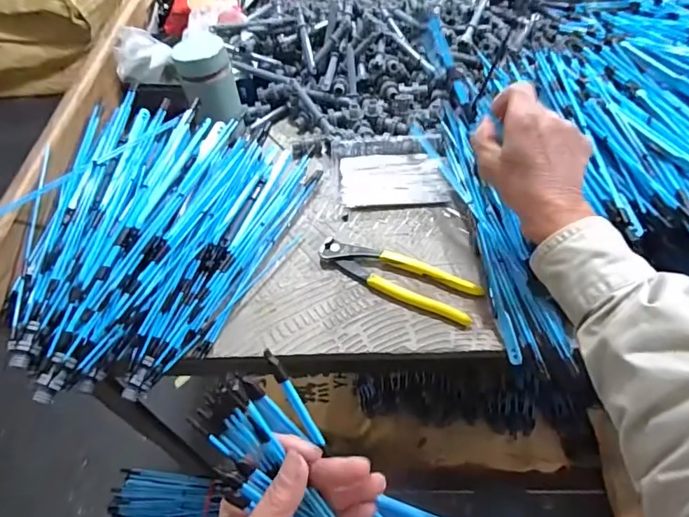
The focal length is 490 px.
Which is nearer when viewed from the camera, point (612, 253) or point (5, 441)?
point (612, 253)

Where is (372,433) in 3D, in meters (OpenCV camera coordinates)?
(0.055, 0.341, 0.960)

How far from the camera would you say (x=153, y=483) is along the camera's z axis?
0.842 meters

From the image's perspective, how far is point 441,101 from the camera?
0.626 metres

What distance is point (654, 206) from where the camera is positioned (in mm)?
417

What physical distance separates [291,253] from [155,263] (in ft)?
0.467

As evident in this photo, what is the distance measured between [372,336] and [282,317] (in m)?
0.090

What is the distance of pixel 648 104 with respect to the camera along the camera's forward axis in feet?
1.541

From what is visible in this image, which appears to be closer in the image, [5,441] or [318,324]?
[318,324]

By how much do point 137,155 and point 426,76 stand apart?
37.3 centimetres

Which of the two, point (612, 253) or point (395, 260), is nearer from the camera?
point (612, 253)

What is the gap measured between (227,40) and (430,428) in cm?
76.7

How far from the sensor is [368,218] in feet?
1.818

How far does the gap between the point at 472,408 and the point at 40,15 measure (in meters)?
2.007

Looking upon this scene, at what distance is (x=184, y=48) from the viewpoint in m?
0.621

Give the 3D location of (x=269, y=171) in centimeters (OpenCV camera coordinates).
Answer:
(-8.4, -9.8, 55.1)

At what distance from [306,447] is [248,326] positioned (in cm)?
20.3

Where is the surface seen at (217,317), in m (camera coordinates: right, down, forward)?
(-0.122, 0.057, 0.473)

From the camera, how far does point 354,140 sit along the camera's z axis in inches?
23.77

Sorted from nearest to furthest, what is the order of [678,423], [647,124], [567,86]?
[678,423] < [647,124] < [567,86]

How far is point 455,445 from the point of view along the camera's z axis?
963 millimetres

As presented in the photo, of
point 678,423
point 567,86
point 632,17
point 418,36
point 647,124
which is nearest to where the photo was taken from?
point 678,423

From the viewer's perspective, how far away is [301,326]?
474 mm
